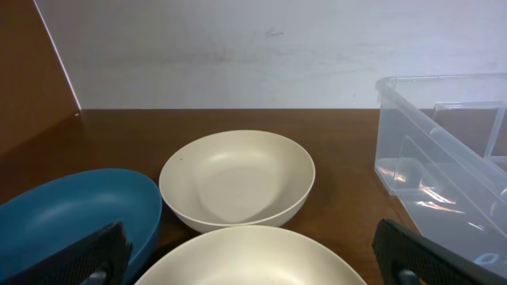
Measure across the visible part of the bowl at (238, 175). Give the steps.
True size ≈ 19.2 cm
Opposite edges: (159, 186), (315, 173)
Size in pixels = √((315 − 159)² + (186 − 173)²) = 157 px
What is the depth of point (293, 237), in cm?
23.9
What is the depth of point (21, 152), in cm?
50.5
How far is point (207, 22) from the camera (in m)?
0.55
